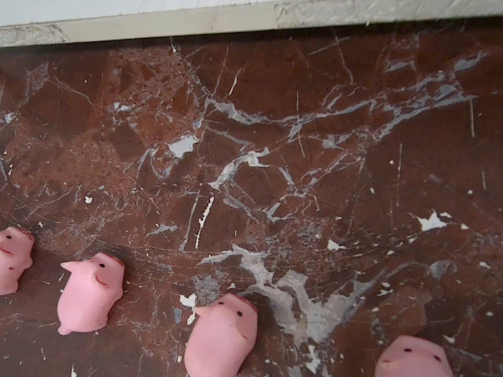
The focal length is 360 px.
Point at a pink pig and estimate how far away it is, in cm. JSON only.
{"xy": [221, 341], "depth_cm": 17.4}
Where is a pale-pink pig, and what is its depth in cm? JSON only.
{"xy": [1, 262], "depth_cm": 23.6}
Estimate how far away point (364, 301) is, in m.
0.184
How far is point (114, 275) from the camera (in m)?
0.216
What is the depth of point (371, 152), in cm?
20.4
